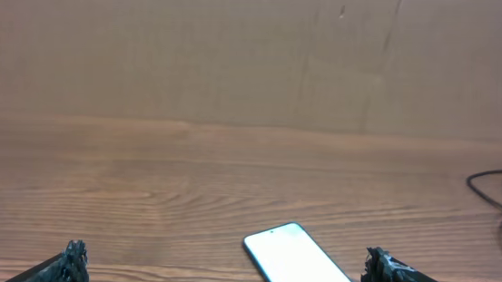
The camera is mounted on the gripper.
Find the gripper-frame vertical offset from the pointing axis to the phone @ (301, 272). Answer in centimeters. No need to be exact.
Down by 15cm.
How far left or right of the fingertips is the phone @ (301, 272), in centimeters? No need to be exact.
Right by 7cm.
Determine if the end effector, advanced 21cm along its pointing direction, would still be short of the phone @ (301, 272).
No.
